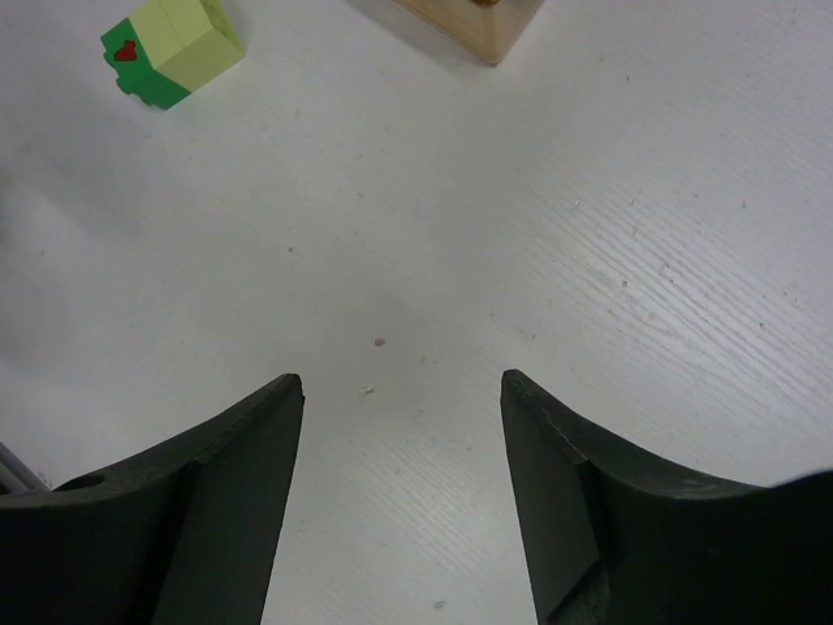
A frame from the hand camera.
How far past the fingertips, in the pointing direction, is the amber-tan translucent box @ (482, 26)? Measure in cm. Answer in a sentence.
It's 15.4 centimetres.
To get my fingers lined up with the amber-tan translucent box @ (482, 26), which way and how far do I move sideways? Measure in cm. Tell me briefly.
Maybe 3.3 centimetres right.
